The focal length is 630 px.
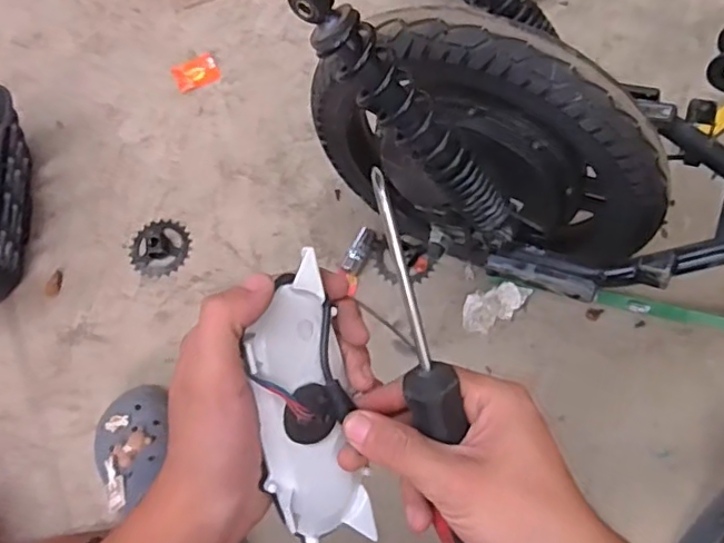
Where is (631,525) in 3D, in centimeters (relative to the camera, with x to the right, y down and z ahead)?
(32.4, 30.6, 74.5)

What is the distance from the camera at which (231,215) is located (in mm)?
955

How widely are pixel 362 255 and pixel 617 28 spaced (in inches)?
23.05

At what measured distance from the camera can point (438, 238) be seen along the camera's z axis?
0.65 m

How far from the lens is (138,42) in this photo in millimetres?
1103

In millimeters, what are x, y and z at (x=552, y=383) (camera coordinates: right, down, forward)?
(250, 147, 816)

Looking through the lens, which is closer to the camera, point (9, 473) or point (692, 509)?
point (692, 509)

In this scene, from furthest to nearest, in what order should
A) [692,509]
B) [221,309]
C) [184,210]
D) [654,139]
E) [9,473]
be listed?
1. [184,210]
2. [9,473]
3. [692,509]
4. [654,139]
5. [221,309]

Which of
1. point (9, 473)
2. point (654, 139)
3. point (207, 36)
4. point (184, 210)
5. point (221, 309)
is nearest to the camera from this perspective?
point (221, 309)

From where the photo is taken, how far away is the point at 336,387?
0.32m

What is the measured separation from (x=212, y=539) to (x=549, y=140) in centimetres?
44.9

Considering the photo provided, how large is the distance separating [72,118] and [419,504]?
961mm

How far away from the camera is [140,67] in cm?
107.4

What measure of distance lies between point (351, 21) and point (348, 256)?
468 millimetres

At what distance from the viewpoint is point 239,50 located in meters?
1.07

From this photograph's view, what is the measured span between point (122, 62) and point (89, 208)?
0.28m

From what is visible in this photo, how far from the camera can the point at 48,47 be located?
1122 millimetres

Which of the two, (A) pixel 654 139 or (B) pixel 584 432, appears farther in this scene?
(B) pixel 584 432

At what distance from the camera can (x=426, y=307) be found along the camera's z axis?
870 mm

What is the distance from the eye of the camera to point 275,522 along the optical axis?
30.57 inches

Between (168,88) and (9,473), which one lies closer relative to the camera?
(9,473)

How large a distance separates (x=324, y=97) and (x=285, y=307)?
16.52 inches

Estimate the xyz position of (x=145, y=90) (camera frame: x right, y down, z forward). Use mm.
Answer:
(-355, -298, 1057)
